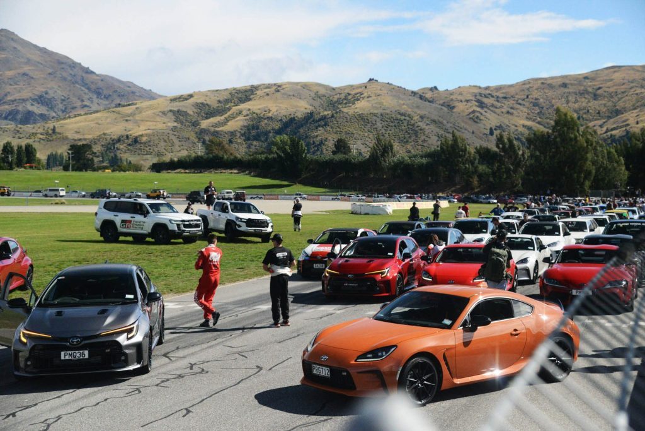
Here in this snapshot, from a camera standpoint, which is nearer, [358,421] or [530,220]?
[358,421]

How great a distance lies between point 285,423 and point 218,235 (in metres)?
28.8

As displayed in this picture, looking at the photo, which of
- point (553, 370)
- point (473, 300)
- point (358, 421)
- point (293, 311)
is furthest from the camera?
point (293, 311)

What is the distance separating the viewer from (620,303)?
2.66 meters

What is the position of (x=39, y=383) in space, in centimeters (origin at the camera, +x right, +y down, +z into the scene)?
(-367, 218, 843)

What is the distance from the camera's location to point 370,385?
696cm

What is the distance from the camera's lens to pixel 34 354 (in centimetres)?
805

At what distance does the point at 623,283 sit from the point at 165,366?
740cm

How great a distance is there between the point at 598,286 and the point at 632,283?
519 mm

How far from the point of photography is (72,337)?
8117mm

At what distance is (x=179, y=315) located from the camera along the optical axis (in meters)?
13.7

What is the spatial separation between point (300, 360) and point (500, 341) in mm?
3076

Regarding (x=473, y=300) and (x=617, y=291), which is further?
(x=473, y=300)

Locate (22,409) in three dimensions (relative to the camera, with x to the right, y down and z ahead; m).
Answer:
(-3.34, 2.15, 7.23)

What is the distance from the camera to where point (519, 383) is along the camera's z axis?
2.02 m

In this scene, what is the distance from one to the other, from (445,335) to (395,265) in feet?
27.2

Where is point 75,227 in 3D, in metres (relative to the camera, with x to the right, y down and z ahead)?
(-15.42, 0.75, 40.56)

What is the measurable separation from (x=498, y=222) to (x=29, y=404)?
1328 cm

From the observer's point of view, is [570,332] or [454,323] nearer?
[570,332]

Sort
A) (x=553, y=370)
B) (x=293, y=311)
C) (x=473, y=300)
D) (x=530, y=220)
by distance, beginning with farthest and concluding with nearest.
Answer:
(x=530, y=220), (x=293, y=311), (x=473, y=300), (x=553, y=370)

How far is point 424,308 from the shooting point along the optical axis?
805 cm

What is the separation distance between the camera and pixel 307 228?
40781 millimetres

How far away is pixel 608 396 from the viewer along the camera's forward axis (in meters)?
2.23
